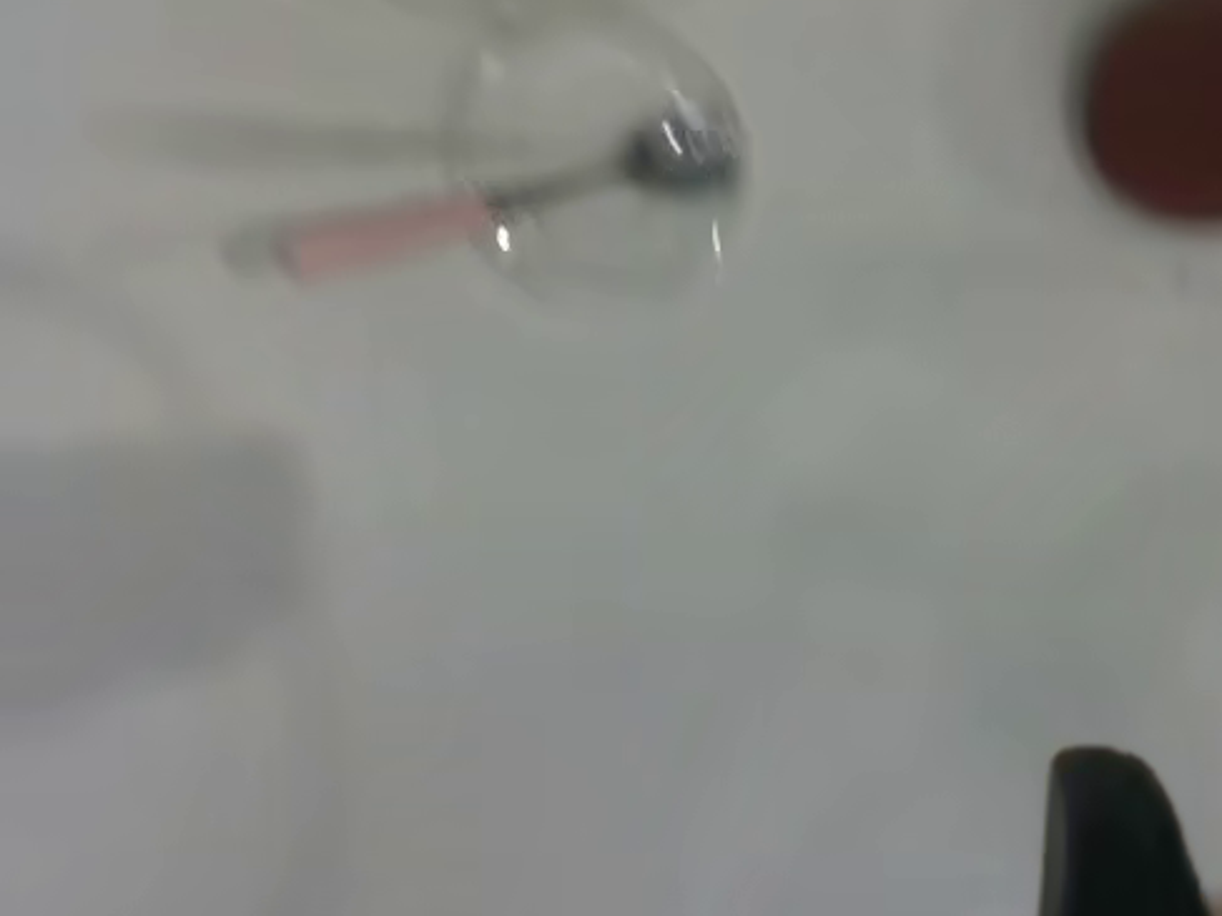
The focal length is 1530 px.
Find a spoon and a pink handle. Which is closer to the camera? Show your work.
Spoon: at (683, 151), depth ≈ 47.0 cm
Pink handle: at (332, 247), depth ≈ 42.5 cm
Comparison: 42.5 < 47.0
Closer: pink handle
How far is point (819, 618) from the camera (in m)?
0.508
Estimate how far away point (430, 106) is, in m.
0.434
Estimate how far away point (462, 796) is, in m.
0.458
